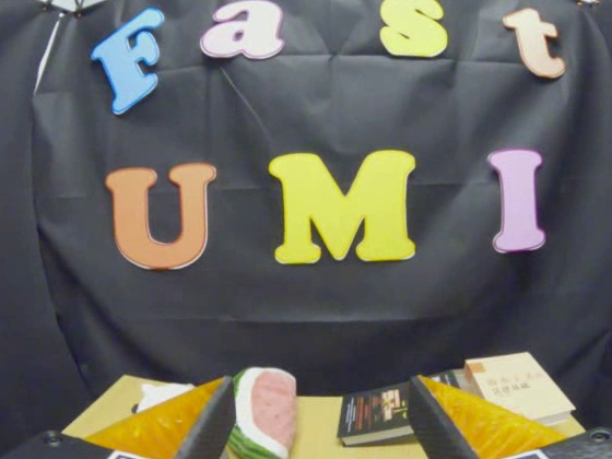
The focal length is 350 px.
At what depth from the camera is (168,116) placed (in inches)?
34.51

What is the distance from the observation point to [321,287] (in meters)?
0.89

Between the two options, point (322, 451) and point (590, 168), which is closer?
point (322, 451)

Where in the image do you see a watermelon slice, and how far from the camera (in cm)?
(265,414), 55.7 cm

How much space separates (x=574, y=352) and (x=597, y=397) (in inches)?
10.43

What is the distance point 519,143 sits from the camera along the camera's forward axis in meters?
0.80

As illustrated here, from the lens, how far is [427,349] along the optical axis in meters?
0.87

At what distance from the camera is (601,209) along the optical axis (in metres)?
0.75

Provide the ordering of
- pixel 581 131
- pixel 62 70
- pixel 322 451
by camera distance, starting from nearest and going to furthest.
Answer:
1. pixel 322 451
2. pixel 581 131
3. pixel 62 70

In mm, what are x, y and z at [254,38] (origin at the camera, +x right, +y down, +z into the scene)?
(-153, -597, 825)

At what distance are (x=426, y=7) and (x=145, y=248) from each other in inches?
44.28

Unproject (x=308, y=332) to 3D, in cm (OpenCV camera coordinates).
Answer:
(0.4, 31.0, 89.0)

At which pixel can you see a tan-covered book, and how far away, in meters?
[519, 385], 0.539 meters

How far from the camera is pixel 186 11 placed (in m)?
0.82

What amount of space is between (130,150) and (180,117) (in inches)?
7.31

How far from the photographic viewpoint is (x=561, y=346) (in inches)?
32.03

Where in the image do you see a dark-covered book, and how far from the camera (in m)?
[375,415], 0.612 m

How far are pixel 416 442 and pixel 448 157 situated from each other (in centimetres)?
77.3

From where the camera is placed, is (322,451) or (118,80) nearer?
(322,451)

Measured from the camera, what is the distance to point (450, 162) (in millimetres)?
830
